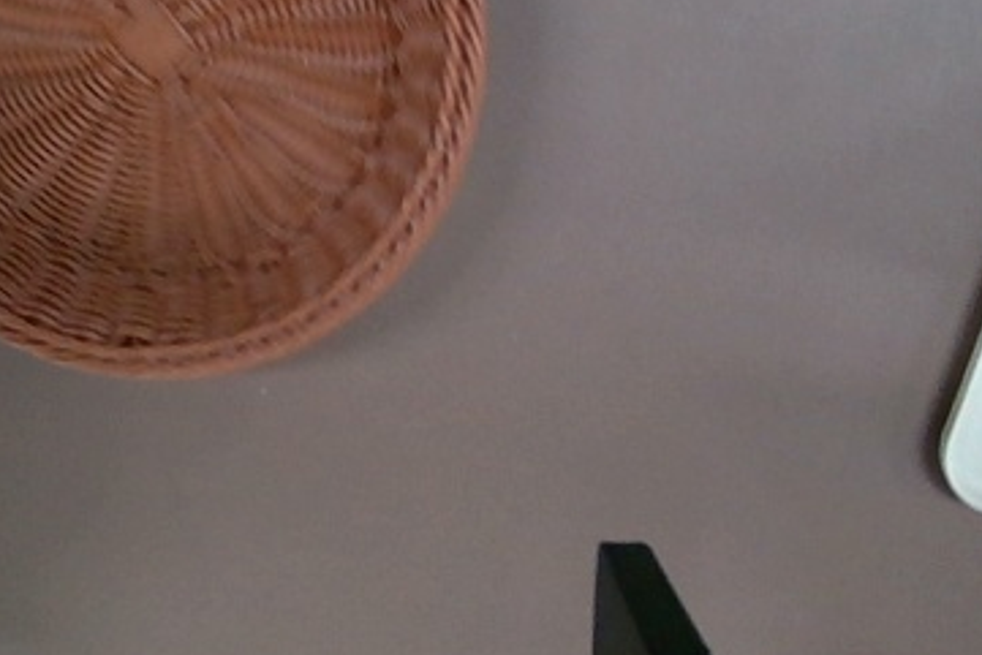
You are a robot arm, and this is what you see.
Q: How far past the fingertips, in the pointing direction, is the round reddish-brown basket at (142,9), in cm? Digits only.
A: 34.3
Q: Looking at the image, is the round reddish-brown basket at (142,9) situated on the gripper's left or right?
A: left
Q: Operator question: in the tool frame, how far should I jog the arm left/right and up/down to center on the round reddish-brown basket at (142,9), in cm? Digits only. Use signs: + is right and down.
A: (-9.1, -9.4)
